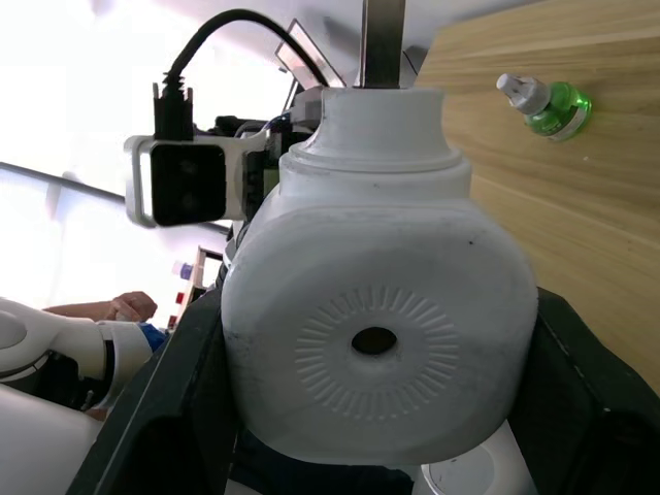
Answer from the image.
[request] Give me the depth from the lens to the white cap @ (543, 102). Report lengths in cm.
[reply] 32.0 cm
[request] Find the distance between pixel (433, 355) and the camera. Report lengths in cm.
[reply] 7.2 cm
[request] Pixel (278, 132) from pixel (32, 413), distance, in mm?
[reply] 195 mm
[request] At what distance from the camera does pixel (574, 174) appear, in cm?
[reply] 31.6 cm
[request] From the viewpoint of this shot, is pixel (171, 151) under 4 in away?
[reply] no
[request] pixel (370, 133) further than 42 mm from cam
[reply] yes
